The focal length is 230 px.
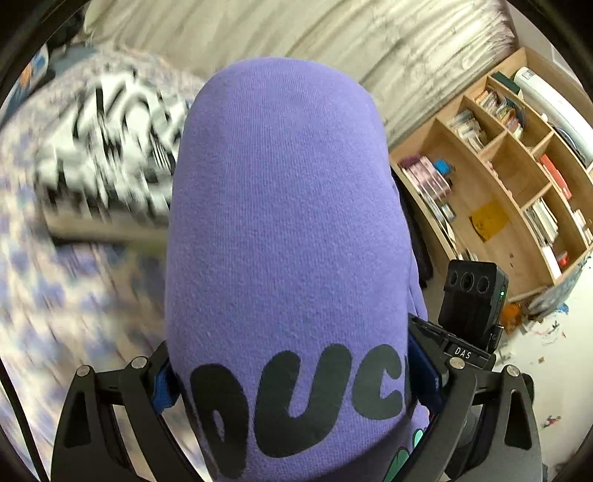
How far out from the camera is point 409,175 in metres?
1.312

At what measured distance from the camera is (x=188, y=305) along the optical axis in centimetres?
6.7

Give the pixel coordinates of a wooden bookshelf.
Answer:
(500,185)

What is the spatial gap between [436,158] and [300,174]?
5.542 feet

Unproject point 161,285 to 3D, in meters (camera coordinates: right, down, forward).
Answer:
(-0.225, 0.057, 0.335)

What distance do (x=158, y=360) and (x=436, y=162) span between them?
1636mm

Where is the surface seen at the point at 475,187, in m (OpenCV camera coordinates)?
(1.175, -0.423, 1.099)

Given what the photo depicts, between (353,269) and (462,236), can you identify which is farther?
(462,236)

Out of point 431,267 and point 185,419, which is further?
point 431,267

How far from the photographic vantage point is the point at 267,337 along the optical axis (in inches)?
2.43

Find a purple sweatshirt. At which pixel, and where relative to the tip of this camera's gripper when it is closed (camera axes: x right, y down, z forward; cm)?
(282,223), offset (-0.4, -4.3, -6.4)

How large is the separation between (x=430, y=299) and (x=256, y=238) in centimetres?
154.4

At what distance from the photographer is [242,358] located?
0.061 metres

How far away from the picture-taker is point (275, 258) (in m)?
0.065

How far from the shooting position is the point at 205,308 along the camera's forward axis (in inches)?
2.55

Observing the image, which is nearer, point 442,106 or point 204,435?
point 204,435

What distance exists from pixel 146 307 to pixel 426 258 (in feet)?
4.646

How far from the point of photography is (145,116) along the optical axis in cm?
27.3

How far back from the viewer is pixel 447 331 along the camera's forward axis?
0.635 feet
